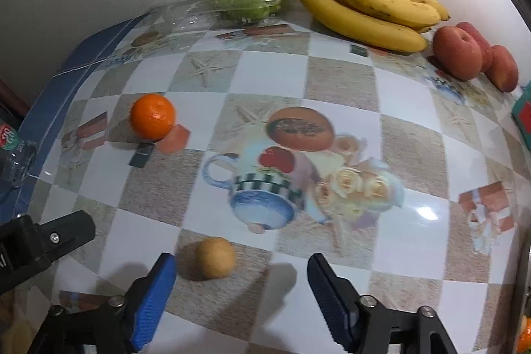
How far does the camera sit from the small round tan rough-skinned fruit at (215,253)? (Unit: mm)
About 122 mm
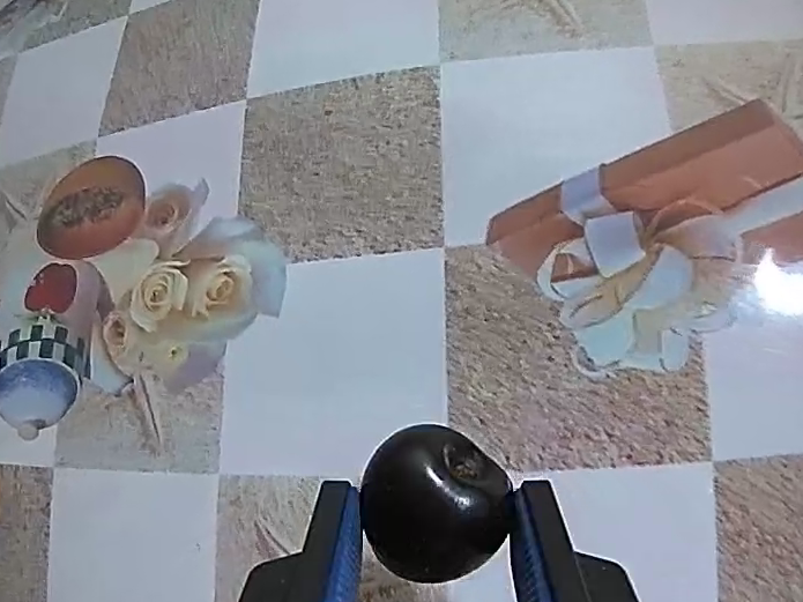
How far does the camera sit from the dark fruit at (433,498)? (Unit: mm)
About 112 mm
